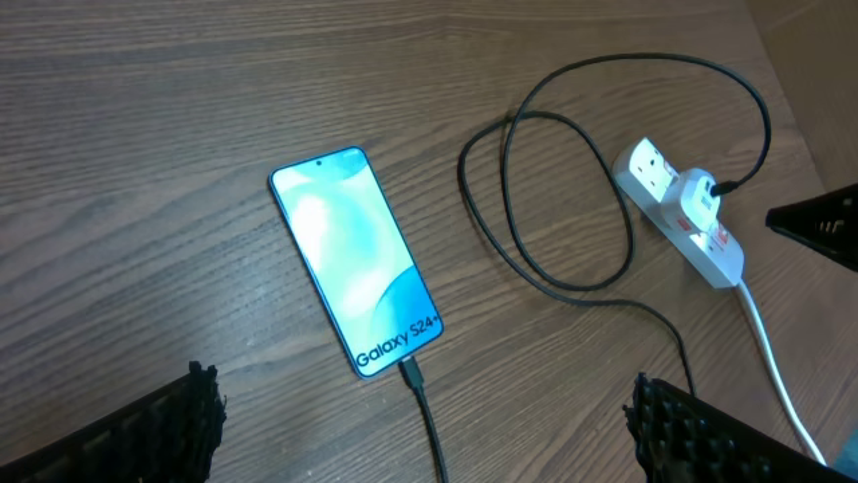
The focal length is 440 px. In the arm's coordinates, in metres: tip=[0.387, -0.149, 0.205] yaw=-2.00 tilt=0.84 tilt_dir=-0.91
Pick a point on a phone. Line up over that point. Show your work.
Phone: pixel (370, 286)
Spot straight below the gripper: (275, 370)
Gap right in the image ≈ 0.059 m
Gap up in the image ≈ 0.058 m
Image right, in the arm's axes = (cos(yaw), sin(yaw)) = (cos(-2.00), sin(-2.00)) = (-0.416, -0.909)
Image up, in the arm's axes = (-sin(yaw), cos(yaw)) = (0.909, -0.416)
Move = gap right × image right + gap up × image up = 0.059 × (-0.416, -0.909) + 0.058 × (0.909, -0.416) = (0.028, -0.078) m
Target = tip + move = (0.387, -0.149) + (0.028, -0.078) = (0.415, -0.227) m
Distance to move = √(0.028² + (-0.078)²) = 0.083 m
Lined up already (within 0.02 m)? 0.083 ≥ 0.02, so no
